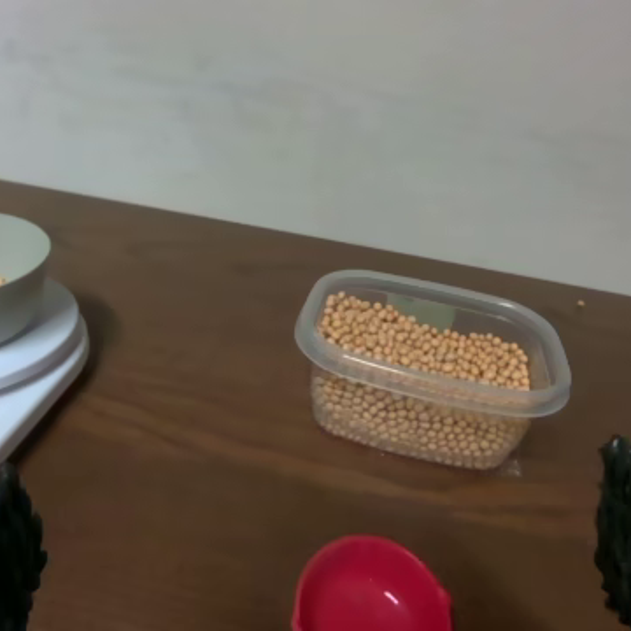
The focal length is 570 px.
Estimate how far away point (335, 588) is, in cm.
24.9
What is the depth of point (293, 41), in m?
0.54
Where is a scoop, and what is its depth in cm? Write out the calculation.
Pixel: (370, 589)
Edge pixels: (298, 582), (437, 582)
Size in pixels = 437 − 298 = 139 px
Physical size ≈ 5.8 cm
Depth = focal length × physical size ÷ size in pixels = 570 × 5.8 ÷ 139 = 23.8 cm
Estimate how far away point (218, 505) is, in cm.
30.3
